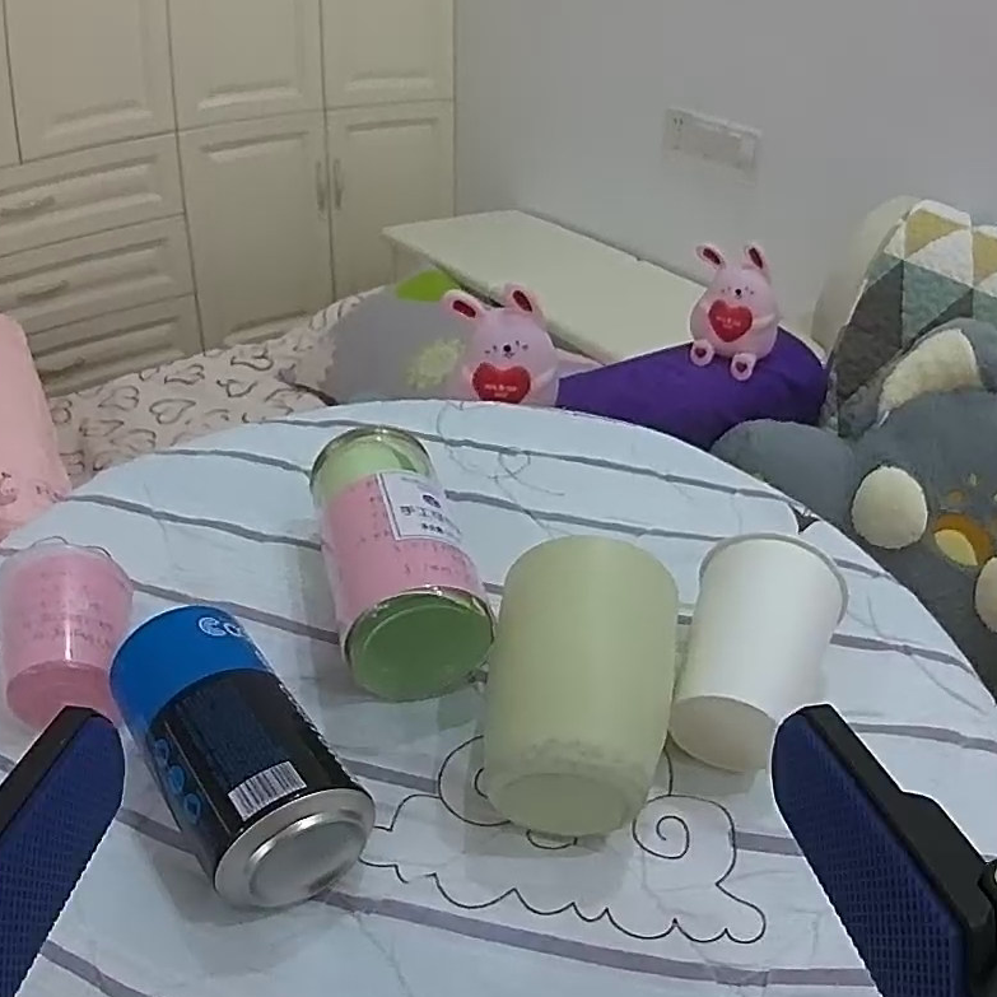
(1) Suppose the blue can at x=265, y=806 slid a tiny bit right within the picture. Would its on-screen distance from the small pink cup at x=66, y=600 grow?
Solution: yes
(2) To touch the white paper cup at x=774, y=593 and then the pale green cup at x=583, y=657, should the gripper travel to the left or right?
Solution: left
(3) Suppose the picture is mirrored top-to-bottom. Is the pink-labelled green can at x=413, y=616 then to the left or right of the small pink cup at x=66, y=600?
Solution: right
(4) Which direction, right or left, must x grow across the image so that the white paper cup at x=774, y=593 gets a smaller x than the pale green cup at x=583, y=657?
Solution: left
